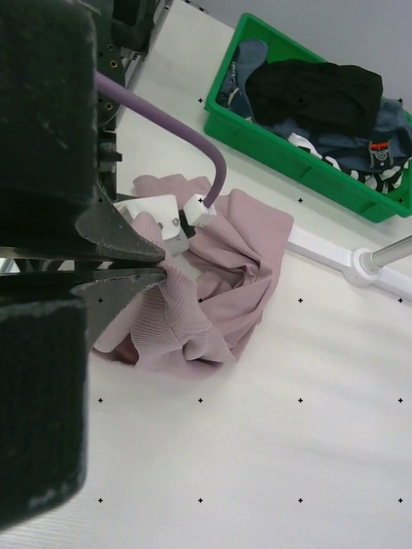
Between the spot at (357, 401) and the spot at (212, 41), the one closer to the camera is the spot at (357, 401).
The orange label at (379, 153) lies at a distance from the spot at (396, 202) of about 4.0 inches.
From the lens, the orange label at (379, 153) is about 20.0 inches away.
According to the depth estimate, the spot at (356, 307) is 19.8 inches from the camera.
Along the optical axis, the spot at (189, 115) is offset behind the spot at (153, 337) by 12.6 inches.
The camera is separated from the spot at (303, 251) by 19.3 inches.
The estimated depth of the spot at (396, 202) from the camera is 22.2 inches.
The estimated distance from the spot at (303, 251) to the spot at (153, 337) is 13.8 inches.
